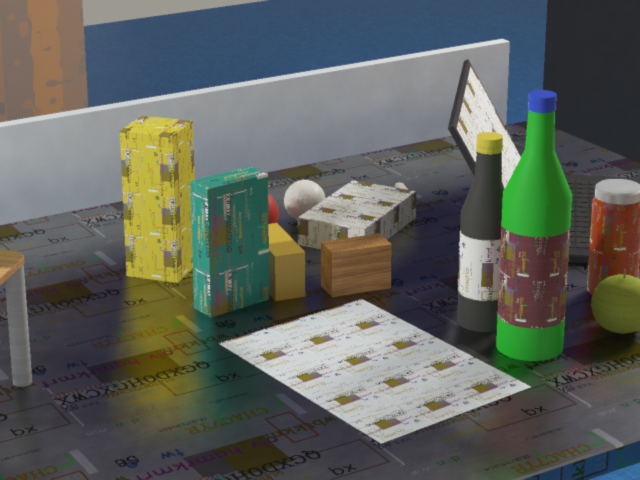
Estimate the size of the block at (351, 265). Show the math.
True span: about 8.6 cm
Edges: (321, 270), (390, 260)
Span in pixels = sqrt((390 - 321)^2 + (270 - 260)^2) = 70 px
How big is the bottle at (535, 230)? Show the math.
True span: about 30.7 cm
Edges: (529, 360), (542, 90)
Span in pixels = sqrt((542 - 529)^2 + (360 - 90)^2) = 270 px
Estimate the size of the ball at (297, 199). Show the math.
True span: about 5.3 cm
Edges: (286, 208), (317, 185)
Span in pixels = sqrt((317 - 286)^2 + (208 - 185)^2) = 39 px
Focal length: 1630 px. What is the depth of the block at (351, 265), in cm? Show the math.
Depth = focal length * true span / span in pixels = 1630 * 8.6 / 70 = 200.3 cm
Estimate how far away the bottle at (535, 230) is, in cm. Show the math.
Depth = focal length * true span / span in pixels = 1630 * 30.7 / 270 = 185.3 cm
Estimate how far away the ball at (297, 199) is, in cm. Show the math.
Depth = focal length * true span / span in pixels = 1630 * 5.3 / 39 = 221.5 cm
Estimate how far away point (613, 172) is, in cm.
243.1
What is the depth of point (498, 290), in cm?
189.3
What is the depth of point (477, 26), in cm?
666.6
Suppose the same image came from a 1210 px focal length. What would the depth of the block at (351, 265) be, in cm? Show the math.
Depth = focal length * true span / span in pixels = 1210 * 8.6 / 70 = 148.7 cm
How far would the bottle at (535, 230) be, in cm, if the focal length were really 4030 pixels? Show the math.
Depth = focal length * true span / span in pixels = 4030 * 30.7 / 270 = 458.2 cm
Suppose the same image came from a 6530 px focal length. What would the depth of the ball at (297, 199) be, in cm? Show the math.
Depth = focal length * true span / span in pixels = 6530 * 5.3 / 39 = 887.4 cm
